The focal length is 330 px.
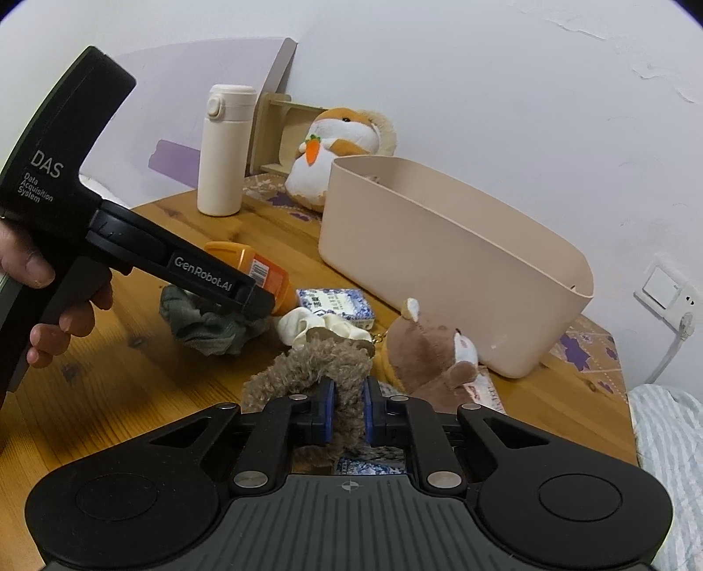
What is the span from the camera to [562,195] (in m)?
0.435

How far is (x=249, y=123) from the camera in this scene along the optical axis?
36.0 cm

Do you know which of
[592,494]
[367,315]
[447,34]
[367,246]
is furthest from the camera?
[447,34]

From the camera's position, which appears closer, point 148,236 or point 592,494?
point 592,494

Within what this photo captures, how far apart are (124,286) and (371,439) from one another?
0.293 m

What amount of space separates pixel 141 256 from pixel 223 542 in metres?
0.117

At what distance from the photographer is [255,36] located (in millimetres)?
521

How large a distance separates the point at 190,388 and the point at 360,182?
0.748 ft

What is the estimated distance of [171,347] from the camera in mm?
232

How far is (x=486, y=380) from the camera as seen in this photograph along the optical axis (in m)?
0.266

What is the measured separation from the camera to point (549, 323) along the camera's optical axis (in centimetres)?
24.2

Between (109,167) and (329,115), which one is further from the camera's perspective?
(109,167)

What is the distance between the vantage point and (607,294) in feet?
1.482

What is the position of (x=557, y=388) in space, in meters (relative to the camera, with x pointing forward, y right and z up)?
(0.310, 0.234, -0.091)

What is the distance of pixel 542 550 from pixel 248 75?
77.4cm

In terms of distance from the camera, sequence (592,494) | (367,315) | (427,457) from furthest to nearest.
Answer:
1. (367,315)
2. (427,457)
3. (592,494)

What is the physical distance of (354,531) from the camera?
44 mm

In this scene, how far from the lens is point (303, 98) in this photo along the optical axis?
58.2 cm

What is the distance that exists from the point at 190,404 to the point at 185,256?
0.121 meters

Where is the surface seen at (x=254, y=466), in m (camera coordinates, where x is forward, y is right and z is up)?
(0.061, -0.020, -0.033)

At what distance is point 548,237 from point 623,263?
20.8 centimetres

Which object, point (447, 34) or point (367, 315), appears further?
point (447, 34)

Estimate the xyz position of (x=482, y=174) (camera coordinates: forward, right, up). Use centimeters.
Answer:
(49.1, 22.2, 22.6)
